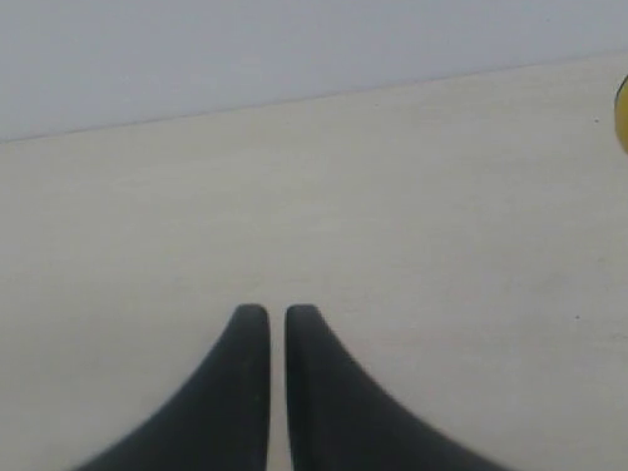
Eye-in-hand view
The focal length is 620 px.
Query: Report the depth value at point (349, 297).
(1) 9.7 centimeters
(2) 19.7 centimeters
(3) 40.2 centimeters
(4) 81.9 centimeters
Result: (3)
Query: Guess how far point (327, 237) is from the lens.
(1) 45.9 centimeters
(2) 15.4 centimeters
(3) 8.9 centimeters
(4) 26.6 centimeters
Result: (1)
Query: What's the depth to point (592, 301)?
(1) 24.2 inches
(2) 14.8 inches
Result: (2)
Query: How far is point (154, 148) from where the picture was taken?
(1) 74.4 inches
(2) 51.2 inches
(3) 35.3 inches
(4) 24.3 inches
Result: (4)
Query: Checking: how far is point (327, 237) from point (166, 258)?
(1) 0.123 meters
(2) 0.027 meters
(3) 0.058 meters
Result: (1)
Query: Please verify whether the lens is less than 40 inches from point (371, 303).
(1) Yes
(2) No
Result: (1)
